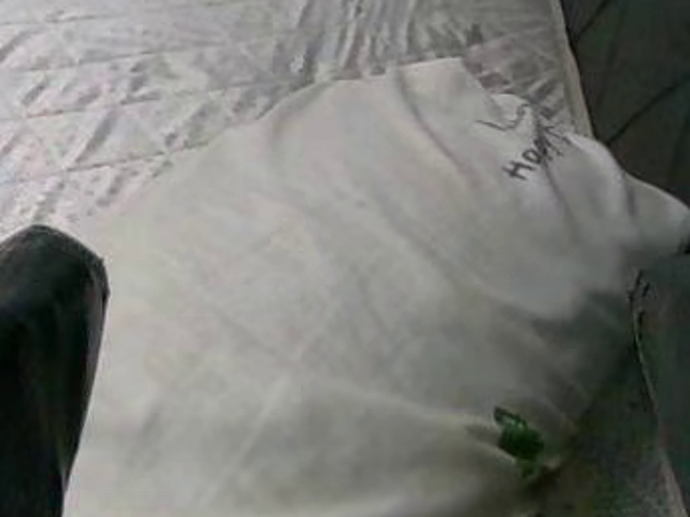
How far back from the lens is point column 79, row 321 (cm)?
It's about 8.9 cm away.
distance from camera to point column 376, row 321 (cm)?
Looks like 39.8 cm.
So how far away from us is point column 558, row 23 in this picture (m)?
Looks like 1.104 m.
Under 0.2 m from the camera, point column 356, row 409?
Nope.
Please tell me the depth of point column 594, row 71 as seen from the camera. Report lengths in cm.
93.6 cm from the camera.
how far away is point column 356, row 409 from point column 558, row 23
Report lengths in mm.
Close to 881 mm.
